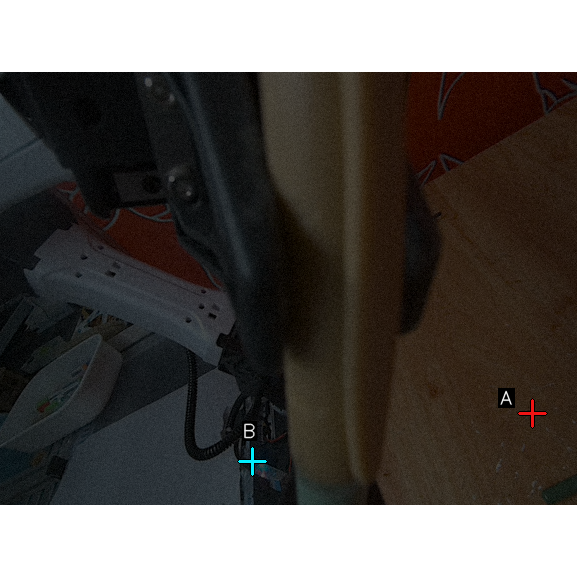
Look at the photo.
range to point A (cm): 30
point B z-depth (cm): 45
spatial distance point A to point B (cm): 32
